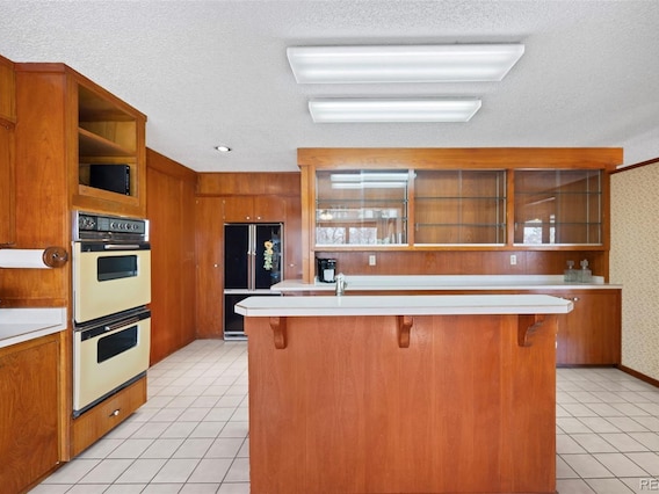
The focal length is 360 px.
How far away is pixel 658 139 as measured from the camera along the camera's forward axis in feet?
11.3

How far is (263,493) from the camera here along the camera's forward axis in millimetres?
1919

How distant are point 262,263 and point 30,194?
10.4 feet

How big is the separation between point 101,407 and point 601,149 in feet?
17.6

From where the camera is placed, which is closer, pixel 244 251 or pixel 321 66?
pixel 321 66

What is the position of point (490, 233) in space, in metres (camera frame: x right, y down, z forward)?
(1.94, -0.16, 4.27)

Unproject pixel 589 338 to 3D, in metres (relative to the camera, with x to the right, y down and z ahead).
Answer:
(2.94, 1.03, 3.94)

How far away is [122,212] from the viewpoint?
2.79 metres

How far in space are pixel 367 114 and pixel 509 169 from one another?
7.47 feet

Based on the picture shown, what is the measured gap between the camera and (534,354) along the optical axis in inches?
75.3

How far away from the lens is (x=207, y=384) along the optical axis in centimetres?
370

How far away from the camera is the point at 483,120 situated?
9.95 ft

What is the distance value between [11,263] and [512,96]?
338cm

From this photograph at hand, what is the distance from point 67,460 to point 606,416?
390 cm

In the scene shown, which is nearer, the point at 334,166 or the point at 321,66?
the point at 321,66

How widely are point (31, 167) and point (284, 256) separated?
333 centimetres

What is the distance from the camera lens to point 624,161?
13.8 ft

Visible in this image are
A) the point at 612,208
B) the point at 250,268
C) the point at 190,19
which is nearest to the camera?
the point at 190,19

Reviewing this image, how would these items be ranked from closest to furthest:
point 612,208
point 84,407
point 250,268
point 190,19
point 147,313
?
point 190,19, point 84,407, point 147,313, point 612,208, point 250,268

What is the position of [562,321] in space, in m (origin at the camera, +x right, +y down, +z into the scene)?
(2.60, 0.84, 3.93)

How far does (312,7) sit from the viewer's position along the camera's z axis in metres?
1.64

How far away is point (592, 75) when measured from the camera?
2220 mm

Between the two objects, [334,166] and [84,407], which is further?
[334,166]
